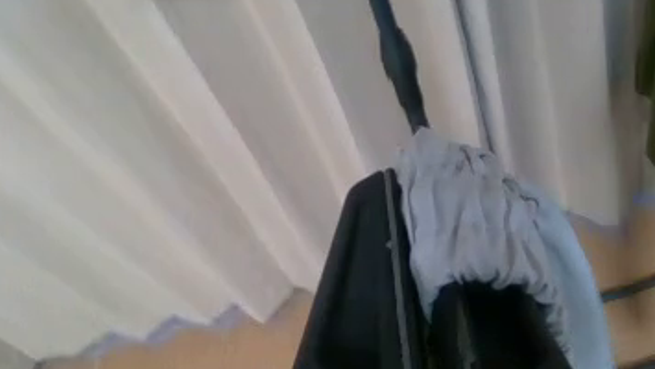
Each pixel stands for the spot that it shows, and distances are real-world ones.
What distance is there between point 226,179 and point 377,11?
640 millimetres

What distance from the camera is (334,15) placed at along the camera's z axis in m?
0.871

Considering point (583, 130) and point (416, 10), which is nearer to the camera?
point (416, 10)

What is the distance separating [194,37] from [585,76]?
2.064 feet

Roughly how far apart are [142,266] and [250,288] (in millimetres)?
238

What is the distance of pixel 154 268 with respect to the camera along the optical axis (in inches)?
50.92

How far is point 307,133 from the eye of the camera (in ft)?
3.486

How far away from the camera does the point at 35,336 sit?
1.536 meters

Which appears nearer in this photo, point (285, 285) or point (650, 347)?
point (650, 347)

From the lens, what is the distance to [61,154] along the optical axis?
3.323ft

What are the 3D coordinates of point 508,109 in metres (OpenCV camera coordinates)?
(0.305, -0.126, 1.006)

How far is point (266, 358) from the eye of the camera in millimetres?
1414

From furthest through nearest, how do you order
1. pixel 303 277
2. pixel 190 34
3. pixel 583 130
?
pixel 303 277 → pixel 583 130 → pixel 190 34

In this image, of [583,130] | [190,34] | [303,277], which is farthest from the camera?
[303,277]

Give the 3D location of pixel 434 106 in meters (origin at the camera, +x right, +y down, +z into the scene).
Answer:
(0.182, -0.132, 1.015)

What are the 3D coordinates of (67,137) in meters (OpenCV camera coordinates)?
(-0.411, -0.074, 0.984)

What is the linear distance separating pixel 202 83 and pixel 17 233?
0.539 metres

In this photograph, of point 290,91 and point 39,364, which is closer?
point 290,91

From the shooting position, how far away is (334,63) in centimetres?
91.3

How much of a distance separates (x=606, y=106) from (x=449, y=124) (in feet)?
0.894

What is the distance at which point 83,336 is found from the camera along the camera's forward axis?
1.541 m

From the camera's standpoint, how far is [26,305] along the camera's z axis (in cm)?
140.4

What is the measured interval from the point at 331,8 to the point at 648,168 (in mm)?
772
